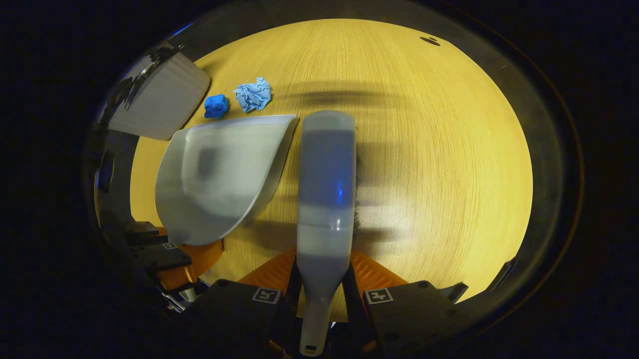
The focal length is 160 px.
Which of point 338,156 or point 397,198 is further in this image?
point 397,198

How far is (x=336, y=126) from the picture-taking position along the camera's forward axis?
0.321ft

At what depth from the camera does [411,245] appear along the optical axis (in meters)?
0.13

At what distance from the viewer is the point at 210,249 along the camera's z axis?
0.446 ft

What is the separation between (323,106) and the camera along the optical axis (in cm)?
15.5

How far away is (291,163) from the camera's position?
6.13 inches

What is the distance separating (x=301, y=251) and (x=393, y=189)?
0.10 m

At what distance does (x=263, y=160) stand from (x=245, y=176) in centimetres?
2.9

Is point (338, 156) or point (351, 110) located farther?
point (351, 110)

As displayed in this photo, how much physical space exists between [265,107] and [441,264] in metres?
0.30

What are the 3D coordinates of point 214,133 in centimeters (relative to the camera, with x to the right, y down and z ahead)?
(-13.5, -7.2, 16.4)

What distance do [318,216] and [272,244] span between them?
9.1 centimetres

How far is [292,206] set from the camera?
0.501ft

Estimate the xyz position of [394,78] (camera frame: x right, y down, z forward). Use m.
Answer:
(0.094, -0.150, 0.144)

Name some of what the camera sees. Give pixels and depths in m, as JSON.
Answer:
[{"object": "broom", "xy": [326, 189], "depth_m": 0.096}, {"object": "dustpan", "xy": [219, 174], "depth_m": 0.161}]

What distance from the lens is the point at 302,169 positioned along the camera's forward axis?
10.1 cm

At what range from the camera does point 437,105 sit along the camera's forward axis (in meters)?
0.13
